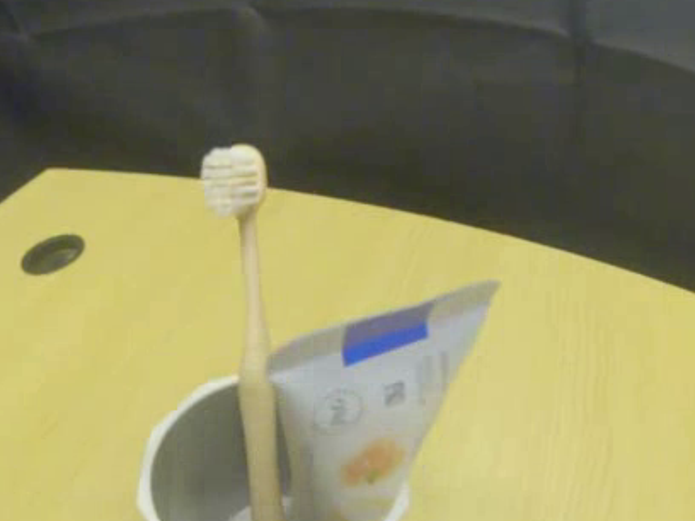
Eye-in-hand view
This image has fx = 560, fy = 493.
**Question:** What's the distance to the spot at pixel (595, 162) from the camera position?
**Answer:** 44.9 cm.

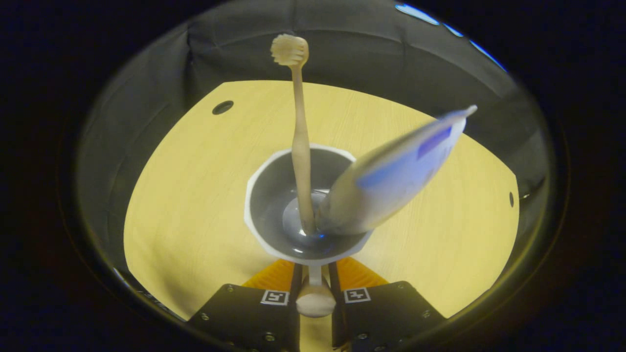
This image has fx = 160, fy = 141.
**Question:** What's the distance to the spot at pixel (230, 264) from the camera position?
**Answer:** 16.5 cm.

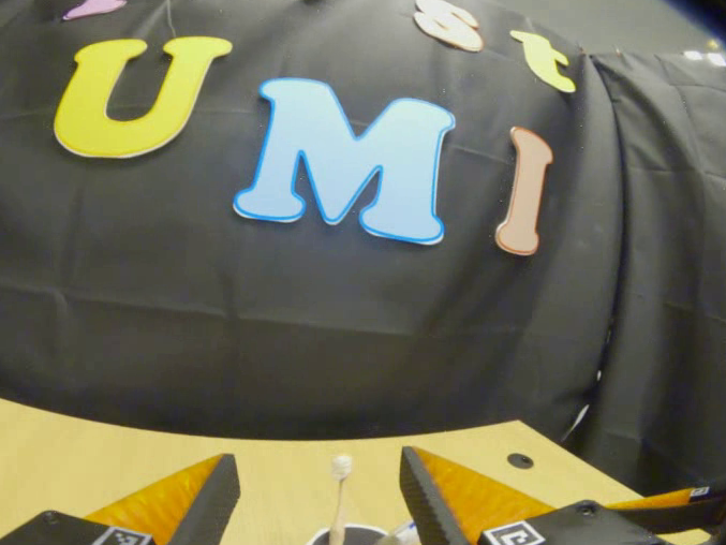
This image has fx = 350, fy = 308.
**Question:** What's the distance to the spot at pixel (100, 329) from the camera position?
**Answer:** 42.8 cm.

